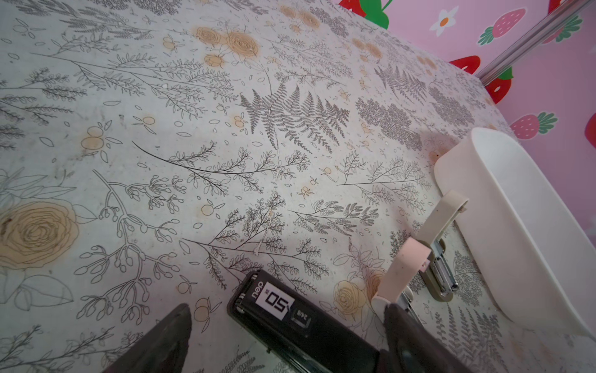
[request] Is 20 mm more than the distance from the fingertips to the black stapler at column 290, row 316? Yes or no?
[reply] No
